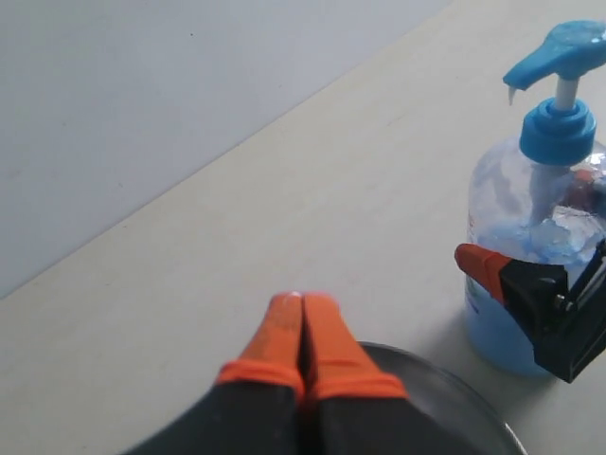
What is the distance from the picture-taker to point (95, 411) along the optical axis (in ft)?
1.384

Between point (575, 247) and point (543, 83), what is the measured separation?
1.398 feet

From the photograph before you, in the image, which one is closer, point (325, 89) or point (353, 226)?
point (353, 226)

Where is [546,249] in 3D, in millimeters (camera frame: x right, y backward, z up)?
(138, -264, -24)

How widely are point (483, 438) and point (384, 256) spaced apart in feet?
0.599

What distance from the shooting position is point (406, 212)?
19.95 inches

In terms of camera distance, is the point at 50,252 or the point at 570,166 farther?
the point at 50,252

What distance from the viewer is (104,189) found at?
1.816 feet

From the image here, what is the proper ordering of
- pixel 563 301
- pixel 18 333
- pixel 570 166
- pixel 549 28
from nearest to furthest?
pixel 563 301 < pixel 570 166 < pixel 18 333 < pixel 549 28

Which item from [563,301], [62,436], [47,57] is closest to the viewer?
[563,301]

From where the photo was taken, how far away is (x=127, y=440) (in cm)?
39.8

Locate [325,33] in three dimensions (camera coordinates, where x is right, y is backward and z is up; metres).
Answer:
(0.034, -0.654, 0.242)

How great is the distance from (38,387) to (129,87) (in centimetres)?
31.5

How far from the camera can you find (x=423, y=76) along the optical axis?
67.4 centimetres

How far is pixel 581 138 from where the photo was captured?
0.247 meters

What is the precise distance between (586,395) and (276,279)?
0.915 ft

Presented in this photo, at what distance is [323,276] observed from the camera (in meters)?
0.472

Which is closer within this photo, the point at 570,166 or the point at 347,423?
the point at 347,423

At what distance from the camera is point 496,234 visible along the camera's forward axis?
0.285 m

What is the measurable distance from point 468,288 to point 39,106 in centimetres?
43.2

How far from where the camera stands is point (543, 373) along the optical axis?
0.365 metres

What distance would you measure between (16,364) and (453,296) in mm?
434

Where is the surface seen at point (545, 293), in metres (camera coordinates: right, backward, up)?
(0.121, -0.233, -0.043)
